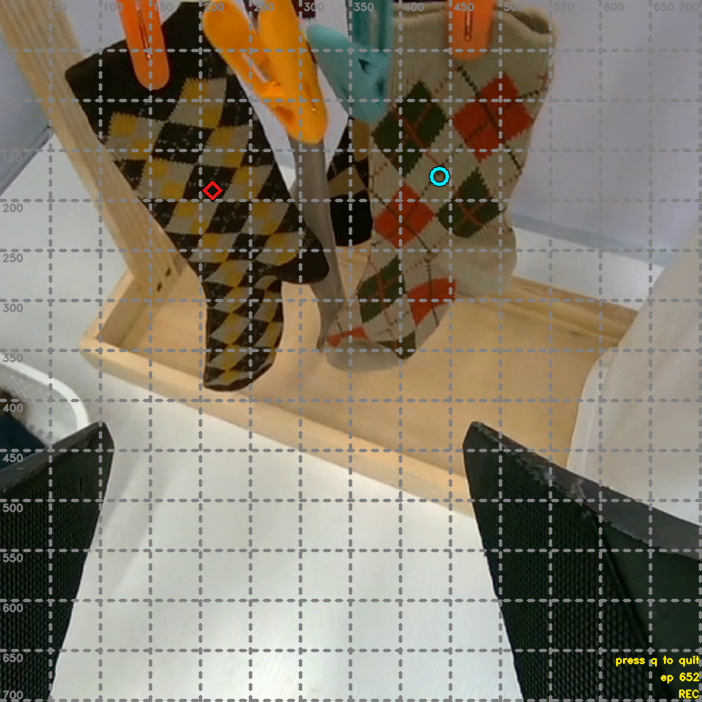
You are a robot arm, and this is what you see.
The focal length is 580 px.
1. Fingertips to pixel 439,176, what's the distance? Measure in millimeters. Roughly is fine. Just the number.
183
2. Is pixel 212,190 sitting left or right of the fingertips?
left
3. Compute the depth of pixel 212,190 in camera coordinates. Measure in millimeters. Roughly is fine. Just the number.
308
